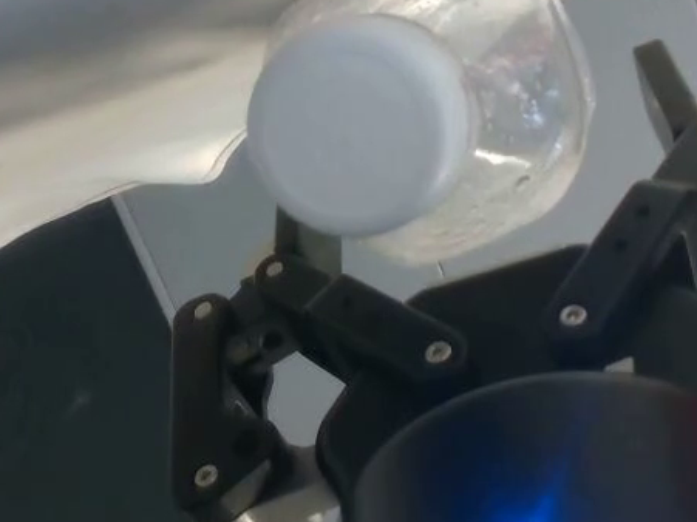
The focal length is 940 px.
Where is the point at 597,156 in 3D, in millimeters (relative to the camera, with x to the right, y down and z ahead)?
(283, -119, 1068)

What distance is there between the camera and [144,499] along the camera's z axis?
3.789 feet

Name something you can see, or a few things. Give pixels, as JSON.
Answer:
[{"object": "bottle", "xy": [523, 81]}, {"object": "cap", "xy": [356, 116]}]

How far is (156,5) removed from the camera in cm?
15.3

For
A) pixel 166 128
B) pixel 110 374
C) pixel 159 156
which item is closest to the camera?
pixel 166 128

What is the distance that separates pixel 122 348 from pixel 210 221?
0.198 m

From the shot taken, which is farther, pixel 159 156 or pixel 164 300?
pixel 164 300

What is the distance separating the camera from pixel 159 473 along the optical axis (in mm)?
1189

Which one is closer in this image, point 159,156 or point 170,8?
point 170,8

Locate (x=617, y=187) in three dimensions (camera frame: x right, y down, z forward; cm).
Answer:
(30.5, -8.3, 106.8)

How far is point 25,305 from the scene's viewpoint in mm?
1060

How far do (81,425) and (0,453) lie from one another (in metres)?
0.120

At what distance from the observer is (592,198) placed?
3.531ft

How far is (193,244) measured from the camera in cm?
124.7

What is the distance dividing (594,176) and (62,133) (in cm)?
89.1

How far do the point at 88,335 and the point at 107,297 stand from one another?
2.52 inches

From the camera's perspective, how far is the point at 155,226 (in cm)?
125.0

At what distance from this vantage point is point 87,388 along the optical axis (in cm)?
111.5
